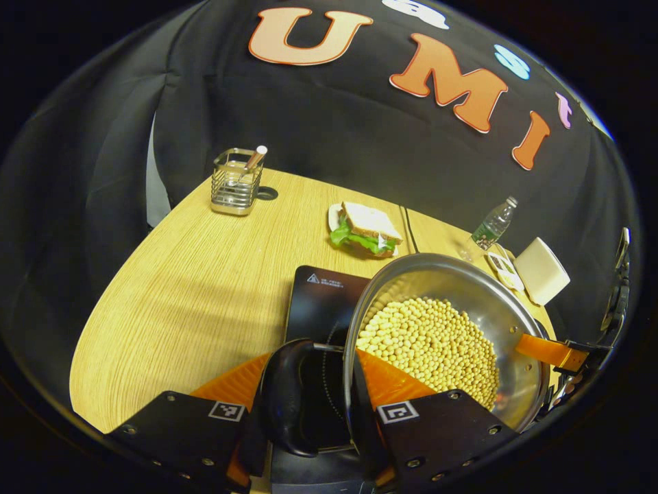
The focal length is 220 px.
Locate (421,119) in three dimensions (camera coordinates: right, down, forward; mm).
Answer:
(304, -455, 537)

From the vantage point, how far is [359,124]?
0.569 metres

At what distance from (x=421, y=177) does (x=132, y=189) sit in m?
0.912

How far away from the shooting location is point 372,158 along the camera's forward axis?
641 millimetres

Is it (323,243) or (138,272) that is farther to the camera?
(323,243)

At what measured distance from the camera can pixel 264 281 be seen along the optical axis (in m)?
0.285

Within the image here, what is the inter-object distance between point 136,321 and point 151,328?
23 mm

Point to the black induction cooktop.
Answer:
(320, 302)

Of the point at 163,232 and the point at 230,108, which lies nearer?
the point at 163,232

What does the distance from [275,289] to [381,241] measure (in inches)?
8.75

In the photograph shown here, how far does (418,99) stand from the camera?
0.488 m

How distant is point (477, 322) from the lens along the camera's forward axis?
247 millimetres

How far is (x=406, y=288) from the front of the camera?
9.18 inches

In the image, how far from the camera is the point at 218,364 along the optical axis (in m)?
0.171

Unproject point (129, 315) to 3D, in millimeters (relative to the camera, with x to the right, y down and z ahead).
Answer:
(-227, 91, 162)

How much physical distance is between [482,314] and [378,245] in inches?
9.01

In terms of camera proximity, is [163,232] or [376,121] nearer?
[163,232]

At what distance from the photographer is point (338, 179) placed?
2.263 ft
